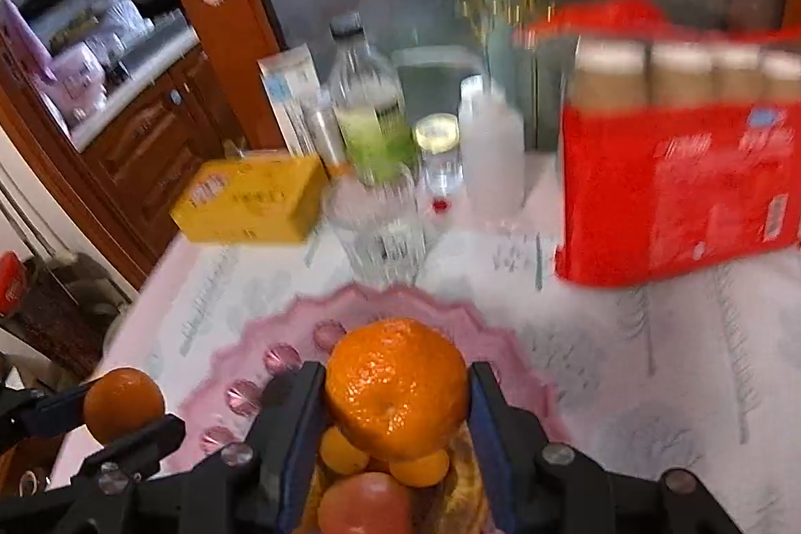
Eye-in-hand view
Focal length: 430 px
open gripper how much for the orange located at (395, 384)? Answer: 0.037 m
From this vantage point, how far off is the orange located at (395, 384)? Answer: 0.102 m
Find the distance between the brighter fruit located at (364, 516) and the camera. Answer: 0.218 m
